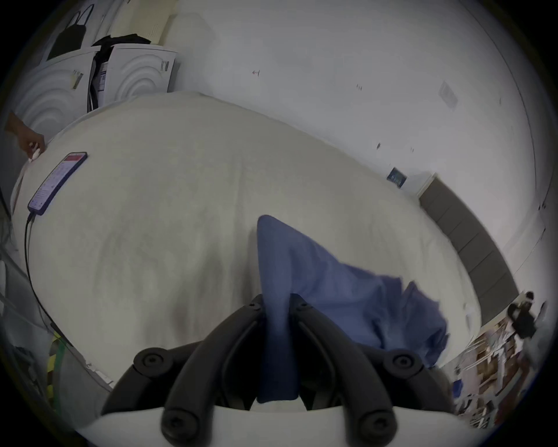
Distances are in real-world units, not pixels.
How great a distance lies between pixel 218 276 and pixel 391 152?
137.1 centimetres

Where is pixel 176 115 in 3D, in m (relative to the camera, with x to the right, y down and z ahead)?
(-0.334, -0.354, 0.393)

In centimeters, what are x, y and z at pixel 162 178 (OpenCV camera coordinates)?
(-17.6, -6.9, 20.4)

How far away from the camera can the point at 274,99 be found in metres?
0.89

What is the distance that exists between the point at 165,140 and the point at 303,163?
0.36 metres

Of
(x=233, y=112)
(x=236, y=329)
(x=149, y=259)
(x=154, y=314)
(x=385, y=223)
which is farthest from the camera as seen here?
(x=233, y=112)

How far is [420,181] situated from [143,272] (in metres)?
1.72

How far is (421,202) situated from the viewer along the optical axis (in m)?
1.03

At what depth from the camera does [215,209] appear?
0.684ft

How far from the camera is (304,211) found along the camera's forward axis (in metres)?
0.28

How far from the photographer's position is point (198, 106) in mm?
538

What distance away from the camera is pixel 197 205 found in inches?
7.86

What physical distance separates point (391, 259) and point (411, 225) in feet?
1.25

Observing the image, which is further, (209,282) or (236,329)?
(209,282)

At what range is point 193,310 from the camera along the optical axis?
0.400ft

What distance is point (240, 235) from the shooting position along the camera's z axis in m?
0.20

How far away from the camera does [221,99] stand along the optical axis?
899 millimetres

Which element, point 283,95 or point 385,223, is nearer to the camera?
point 385,223

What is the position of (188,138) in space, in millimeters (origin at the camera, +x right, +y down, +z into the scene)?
(-208, -198, 311)

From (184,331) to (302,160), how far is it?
479mm

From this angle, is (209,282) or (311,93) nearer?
(209,282)

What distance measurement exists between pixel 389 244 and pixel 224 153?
435 millimetres

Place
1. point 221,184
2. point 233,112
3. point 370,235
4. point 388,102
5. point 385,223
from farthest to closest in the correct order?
1. point 388,102
2. point 233,112
3. point 385,223
4. point 370,235
5. point 221,184
